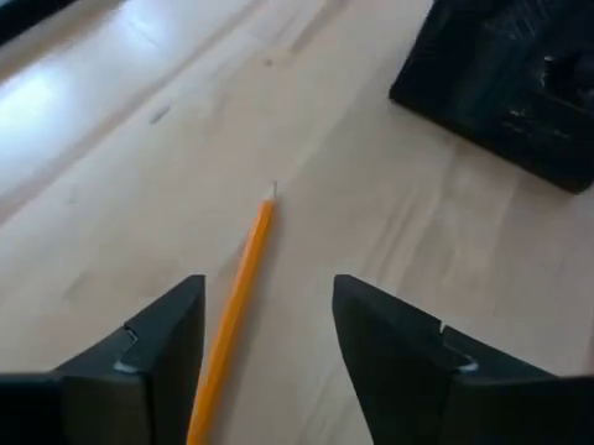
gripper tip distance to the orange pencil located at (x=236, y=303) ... 0.053 metres
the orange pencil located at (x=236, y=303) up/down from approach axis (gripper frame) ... down 0.028 metres
